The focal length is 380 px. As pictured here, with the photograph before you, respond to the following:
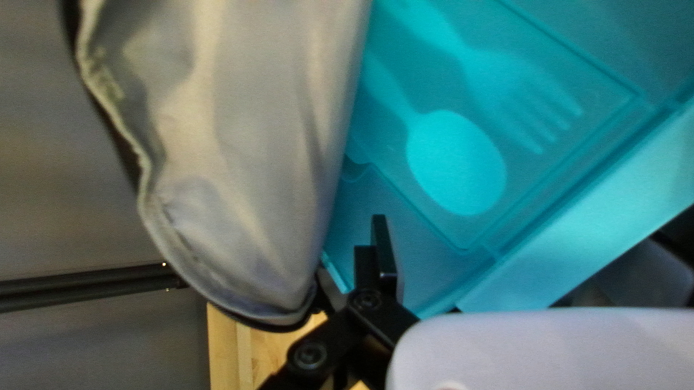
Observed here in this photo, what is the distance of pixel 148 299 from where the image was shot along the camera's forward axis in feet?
1.999

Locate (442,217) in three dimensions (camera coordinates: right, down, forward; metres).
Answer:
(0.043, 0.006, 0.169)

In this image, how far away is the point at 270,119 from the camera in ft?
0.554

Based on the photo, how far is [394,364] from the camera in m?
0.076

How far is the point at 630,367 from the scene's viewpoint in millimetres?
69

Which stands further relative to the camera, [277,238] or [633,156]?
[277,238]

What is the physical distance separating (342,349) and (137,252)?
613mm

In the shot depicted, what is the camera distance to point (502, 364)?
7.0 cm

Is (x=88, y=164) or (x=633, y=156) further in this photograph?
(x=88, y=164)

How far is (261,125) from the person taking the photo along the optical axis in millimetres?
169

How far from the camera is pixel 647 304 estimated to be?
0.127 m

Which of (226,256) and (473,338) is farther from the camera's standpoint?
(226,256)

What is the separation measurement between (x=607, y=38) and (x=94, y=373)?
0.682m

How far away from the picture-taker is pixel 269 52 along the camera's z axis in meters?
0.159

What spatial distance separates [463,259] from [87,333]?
59.3 cm

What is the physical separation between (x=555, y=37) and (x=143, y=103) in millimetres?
162

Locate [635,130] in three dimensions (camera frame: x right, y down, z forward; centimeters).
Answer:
(9.5, -2.4, 12.5)

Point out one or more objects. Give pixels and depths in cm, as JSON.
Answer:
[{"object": "rounded spoon", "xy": [455, 162], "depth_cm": 16.6}, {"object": "tined fork", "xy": [527, 93], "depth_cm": 14.7}]
